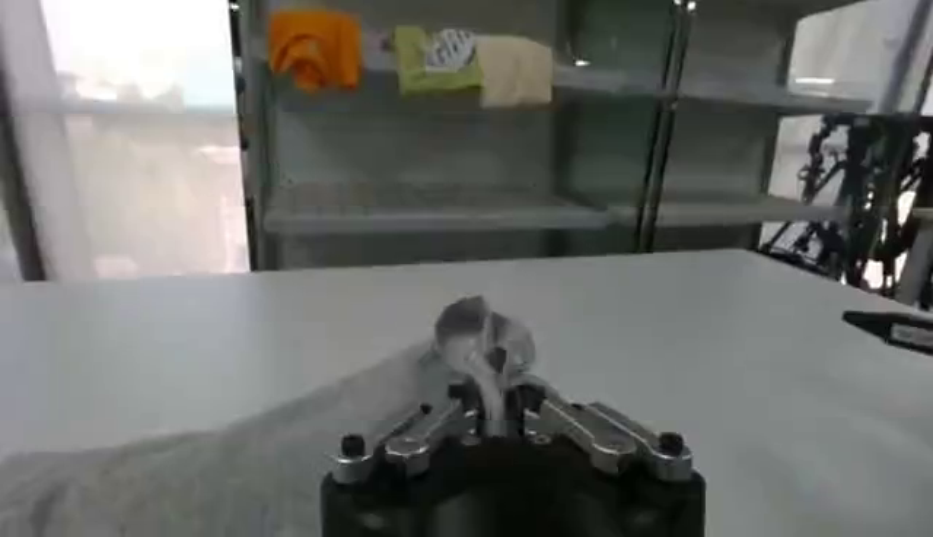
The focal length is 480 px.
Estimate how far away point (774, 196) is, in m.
1.918
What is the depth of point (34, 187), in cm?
140.8
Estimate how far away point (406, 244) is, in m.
1.544
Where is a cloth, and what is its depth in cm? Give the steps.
Pixel: (315, 38)
Endpoints: (268, 51), (360, 51)
Size in pixels = 360 − 268 = 92 px
Actual size ≈ 18.3 cm
Depth = focal length × actual size ÷ size in pixels = 480 × 18.3 ÷ 92 = 95.5 cm
